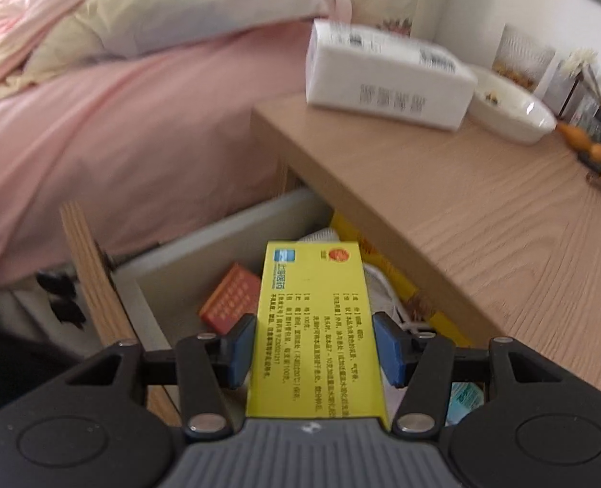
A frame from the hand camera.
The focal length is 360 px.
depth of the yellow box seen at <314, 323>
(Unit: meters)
0.132 m
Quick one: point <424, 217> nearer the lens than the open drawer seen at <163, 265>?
yep
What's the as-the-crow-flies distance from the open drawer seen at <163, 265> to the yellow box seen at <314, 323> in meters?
0.154 m
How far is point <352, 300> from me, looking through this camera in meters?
0.139 m
